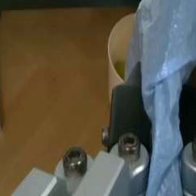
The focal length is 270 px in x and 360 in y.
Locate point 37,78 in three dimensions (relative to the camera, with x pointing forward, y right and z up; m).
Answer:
(1.032, -0.219, 0.056)

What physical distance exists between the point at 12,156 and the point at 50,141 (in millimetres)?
125

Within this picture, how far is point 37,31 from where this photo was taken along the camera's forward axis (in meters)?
1.10

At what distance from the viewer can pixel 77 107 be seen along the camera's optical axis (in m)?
1.00

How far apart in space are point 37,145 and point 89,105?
0.674ft

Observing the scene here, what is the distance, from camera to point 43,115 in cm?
98.5

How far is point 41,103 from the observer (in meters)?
1.00

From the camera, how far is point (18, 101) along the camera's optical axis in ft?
3.27

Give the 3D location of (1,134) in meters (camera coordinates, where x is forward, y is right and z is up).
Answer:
(0.952, -0.320, -0.089)

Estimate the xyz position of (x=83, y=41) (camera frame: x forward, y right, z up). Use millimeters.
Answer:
(1102, -56, 174)

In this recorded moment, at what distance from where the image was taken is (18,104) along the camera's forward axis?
993 mm

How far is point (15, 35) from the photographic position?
1.09 meters

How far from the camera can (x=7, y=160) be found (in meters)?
0.93

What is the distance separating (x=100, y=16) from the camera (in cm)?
114.3
